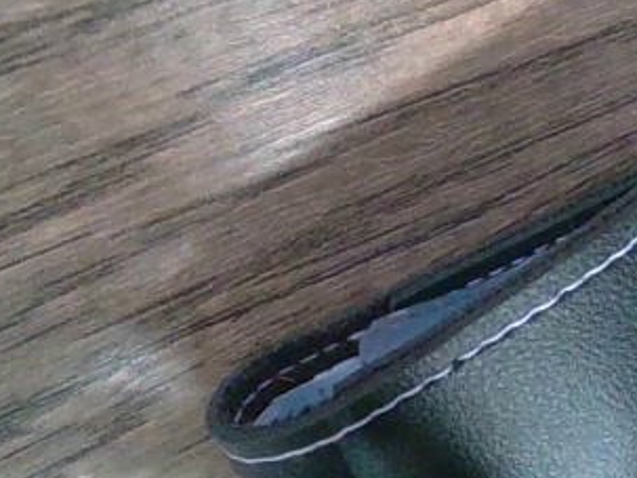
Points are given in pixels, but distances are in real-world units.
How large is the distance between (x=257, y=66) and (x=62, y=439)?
0.04 metres

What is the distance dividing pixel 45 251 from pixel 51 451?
0.02 meters

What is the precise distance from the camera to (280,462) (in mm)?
82

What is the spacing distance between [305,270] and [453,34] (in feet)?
0.10

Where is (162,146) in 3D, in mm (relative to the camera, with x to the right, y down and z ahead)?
(-14, -9, 80)

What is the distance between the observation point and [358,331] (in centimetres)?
9.2

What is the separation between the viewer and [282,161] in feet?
0.28

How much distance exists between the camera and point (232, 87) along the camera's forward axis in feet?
0.26

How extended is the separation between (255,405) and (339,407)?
0.01 meters

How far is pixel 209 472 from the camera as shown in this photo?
0.10 metres

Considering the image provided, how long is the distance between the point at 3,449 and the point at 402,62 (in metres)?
0.06

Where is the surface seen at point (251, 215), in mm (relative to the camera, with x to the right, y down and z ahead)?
(-7, -2, 85)

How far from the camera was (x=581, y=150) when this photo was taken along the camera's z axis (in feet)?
0.31

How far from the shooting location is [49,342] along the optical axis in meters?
0.08

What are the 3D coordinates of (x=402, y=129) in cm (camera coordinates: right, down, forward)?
(0.9, -1.1, 8.7)

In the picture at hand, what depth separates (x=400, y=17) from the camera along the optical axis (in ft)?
0.27

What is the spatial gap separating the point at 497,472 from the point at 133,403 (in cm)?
4.0

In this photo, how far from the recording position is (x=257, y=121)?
0.08 metres
